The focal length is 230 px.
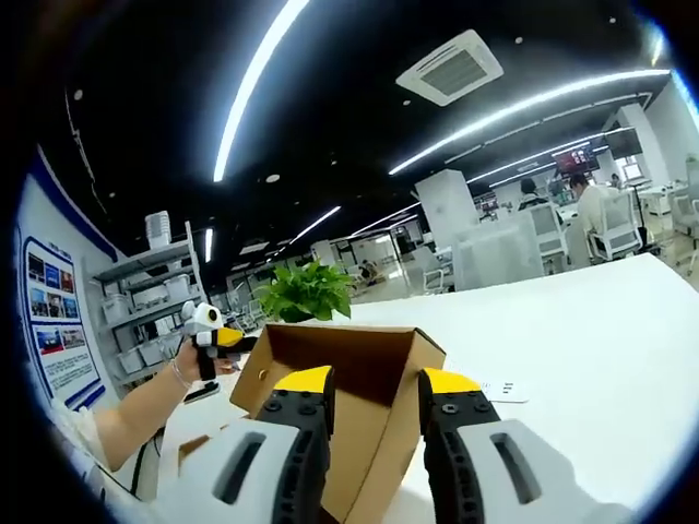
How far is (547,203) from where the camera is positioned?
5.253ft

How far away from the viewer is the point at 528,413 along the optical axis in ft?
0.682

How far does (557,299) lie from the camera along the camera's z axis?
47.0cm

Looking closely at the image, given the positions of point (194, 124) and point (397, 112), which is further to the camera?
point (397, 112)

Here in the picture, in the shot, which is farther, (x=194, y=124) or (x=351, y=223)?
(x=351, y=223)

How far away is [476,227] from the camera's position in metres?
1.014

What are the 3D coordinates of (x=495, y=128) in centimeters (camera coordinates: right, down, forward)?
(235.0, -257.0, 322.9)

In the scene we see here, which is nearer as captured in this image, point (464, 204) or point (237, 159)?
point (237, 159)

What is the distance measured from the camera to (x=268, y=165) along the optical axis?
106.80 inches

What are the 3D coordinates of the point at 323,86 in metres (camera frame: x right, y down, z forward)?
(-0.429, -1.715, 1.669)

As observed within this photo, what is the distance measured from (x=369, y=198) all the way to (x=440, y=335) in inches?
191.91

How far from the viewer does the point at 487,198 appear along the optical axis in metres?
5.125

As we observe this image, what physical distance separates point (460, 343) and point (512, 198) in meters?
5.633

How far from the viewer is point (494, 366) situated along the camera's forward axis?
0.358 m

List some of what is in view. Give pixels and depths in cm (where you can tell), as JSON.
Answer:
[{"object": "white table", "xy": [590, 349]}, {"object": "small white socket panel", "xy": [505, 390], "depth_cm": 28.0}, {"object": "air vent", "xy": [450, 68]}, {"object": "potted green plant", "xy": [306, 293], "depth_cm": 73.4}, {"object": "shoe box lid", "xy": [350, 377]}]

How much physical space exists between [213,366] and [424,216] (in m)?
5.245

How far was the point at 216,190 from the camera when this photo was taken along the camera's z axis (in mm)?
2696

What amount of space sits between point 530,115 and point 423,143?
2.269 metres
